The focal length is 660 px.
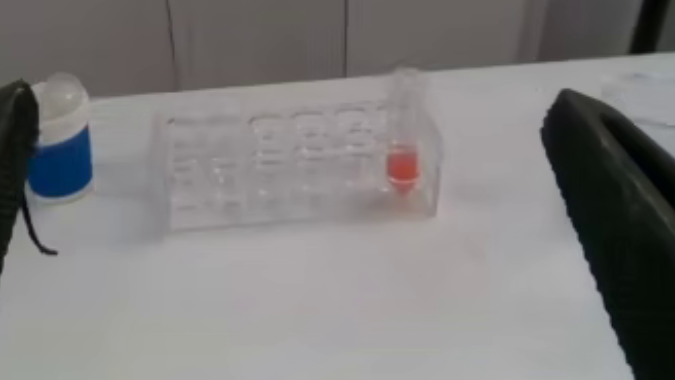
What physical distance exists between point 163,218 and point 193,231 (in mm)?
31

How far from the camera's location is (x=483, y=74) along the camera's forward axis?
772mm

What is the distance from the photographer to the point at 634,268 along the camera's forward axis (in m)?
0.10

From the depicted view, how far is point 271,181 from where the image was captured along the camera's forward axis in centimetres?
54.4

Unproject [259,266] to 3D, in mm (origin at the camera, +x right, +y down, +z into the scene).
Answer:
(-63, 59, 526)

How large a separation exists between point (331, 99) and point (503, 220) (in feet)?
0.79

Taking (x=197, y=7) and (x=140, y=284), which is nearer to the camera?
(x=140, y=284)

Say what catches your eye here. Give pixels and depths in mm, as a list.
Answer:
- red tube (403,167): 561 mm

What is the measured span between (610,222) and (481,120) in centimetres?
60.4

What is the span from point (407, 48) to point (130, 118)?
86.8 centimetres

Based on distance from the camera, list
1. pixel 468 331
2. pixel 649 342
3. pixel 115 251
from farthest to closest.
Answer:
pixel 115 251 → pixel 468 331 → pixel 649 342

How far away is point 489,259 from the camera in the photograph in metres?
0.54

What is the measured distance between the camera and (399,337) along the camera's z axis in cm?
47.8

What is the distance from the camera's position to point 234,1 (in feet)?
4.62

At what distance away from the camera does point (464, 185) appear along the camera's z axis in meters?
0.61

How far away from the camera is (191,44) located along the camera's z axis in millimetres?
1443

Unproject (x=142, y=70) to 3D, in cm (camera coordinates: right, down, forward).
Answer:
(-43.5, -26.5, 142.5)

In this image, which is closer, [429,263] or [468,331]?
[468,331]
